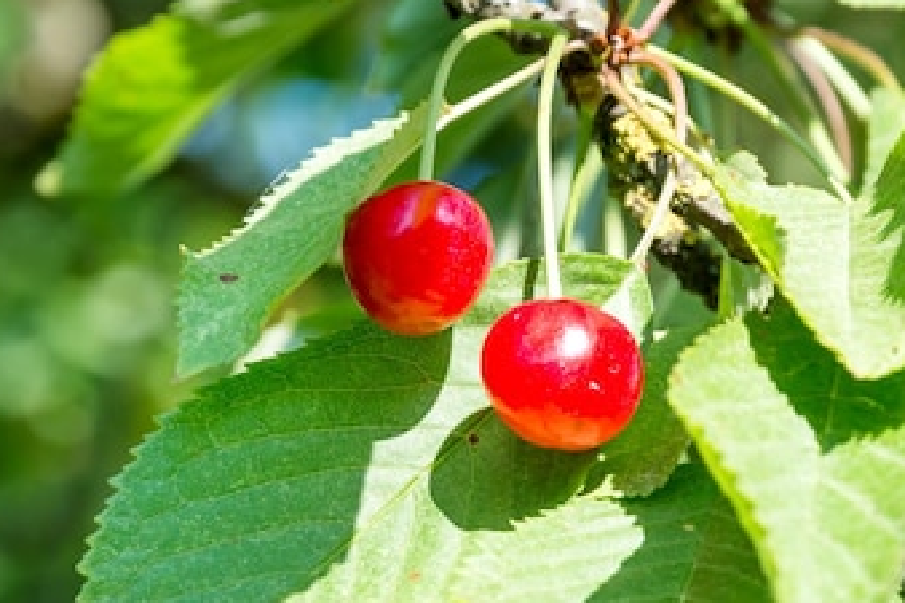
The drooping leaf at column 314, row 499 has a depth from the camera of 14 in.
The distance from the camera to the red cherry at column 563, row 373 is 13 in.
